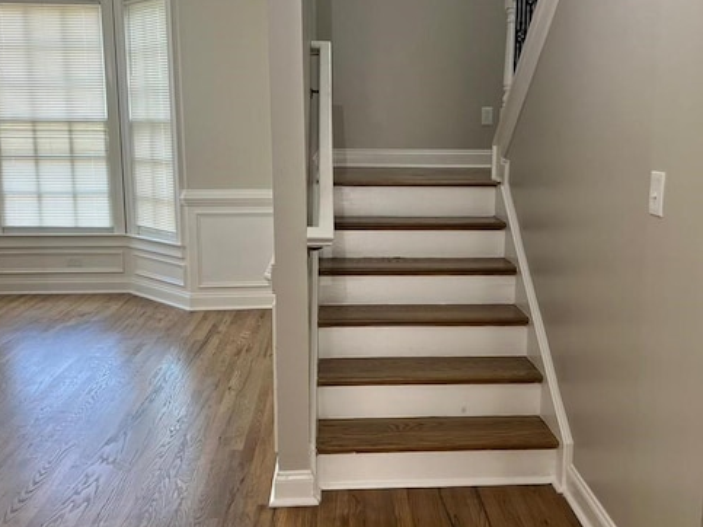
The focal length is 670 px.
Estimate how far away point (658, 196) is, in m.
1.815
